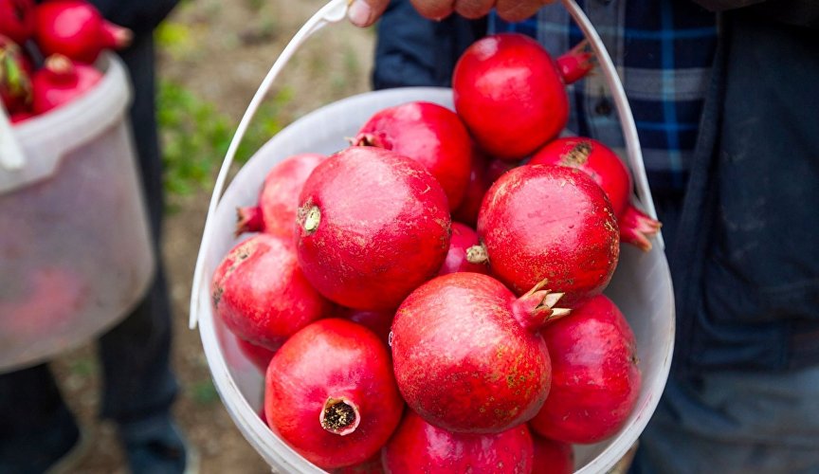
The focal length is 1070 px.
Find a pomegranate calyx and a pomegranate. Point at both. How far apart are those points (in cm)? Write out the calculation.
Pomegranate calyx: pixel (537, 307), depth ~ 58.0 cm
Pomegranate: pixel (472, 352), depth ~ 57.0 cm
Offset across the image ~ 4.3 cm
Depth offset = 58.0 - 57.0 = 1.0 cm
Distance = sqrt(offset across the image**2 + depth offset**2) = sqrt(4.3**2 + 1.0**2) = 4.4 cm
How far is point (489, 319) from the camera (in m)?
0.58
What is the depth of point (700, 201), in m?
0.75
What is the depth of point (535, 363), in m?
0.58
